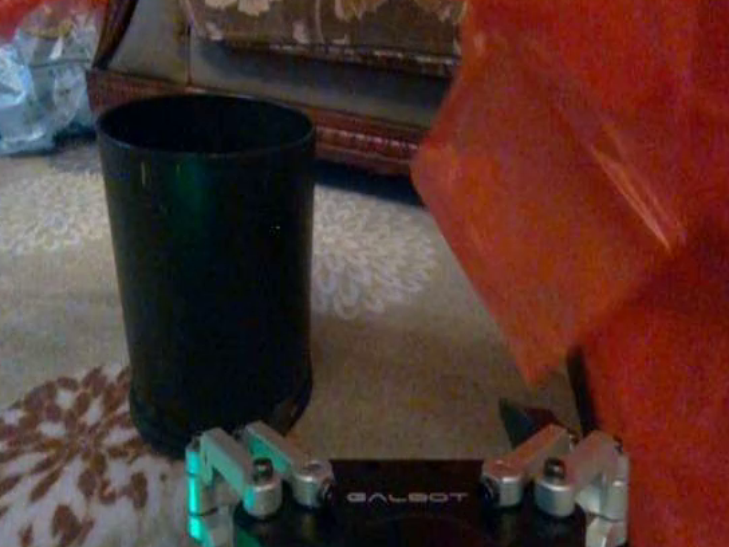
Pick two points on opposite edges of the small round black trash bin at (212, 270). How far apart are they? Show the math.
True size: about 19.4 cm
Edge pixels: (118, 282), (310, 259)
Size in the image = sqrt((310 - 118)^2 + (282 - 259)^2) = 193 px
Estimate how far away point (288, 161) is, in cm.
42.0
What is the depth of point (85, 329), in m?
0.620
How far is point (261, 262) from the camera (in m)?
0.431
